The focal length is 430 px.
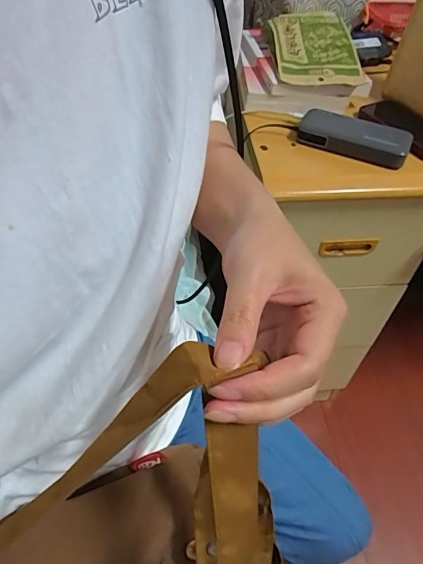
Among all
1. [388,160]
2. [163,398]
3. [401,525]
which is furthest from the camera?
[401,525]

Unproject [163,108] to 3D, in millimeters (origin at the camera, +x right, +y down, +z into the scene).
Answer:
(-26, -94, 232)

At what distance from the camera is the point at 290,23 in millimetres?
790

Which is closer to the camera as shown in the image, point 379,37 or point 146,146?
point 146,146

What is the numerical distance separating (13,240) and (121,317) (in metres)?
0.081

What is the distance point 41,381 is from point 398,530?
1.032 m

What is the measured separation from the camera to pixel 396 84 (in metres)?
0.751

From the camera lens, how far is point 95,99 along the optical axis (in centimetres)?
20.8

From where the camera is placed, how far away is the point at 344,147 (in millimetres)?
645

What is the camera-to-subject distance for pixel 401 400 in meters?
1.164

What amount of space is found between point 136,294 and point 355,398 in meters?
1.036

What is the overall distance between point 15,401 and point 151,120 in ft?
0.688

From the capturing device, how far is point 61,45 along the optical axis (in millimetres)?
187

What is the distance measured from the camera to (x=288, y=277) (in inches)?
9.32

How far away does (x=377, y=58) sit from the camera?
905 millimetres

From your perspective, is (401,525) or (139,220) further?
(401,525)

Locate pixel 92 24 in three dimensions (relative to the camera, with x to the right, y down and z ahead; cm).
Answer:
(-5.4, -11.7, 19.4)

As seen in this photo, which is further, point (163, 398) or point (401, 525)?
point (401, 525)

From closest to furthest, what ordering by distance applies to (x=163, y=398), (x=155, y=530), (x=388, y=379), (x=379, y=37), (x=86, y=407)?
(x=163, y=398) → (x=86, y=407) → (x=155, y=530) → (x=379, y=37) → (x=388, y=379)

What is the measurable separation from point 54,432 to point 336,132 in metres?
0.580

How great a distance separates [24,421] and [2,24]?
0.769 feet

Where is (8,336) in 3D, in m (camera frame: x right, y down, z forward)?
(-0.107, 0.029, 0.225)

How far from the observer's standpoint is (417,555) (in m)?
0.969
